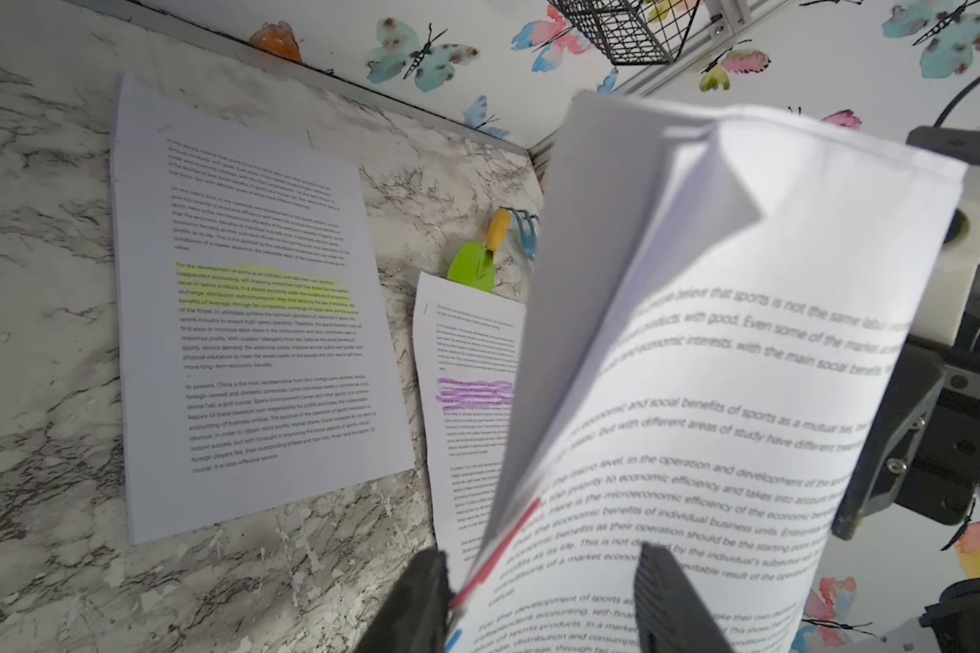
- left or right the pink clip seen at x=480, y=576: left
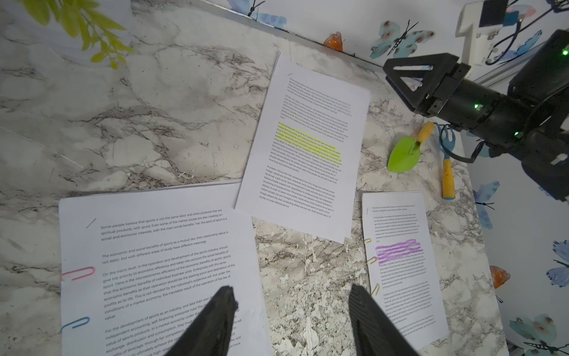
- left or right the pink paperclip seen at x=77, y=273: left
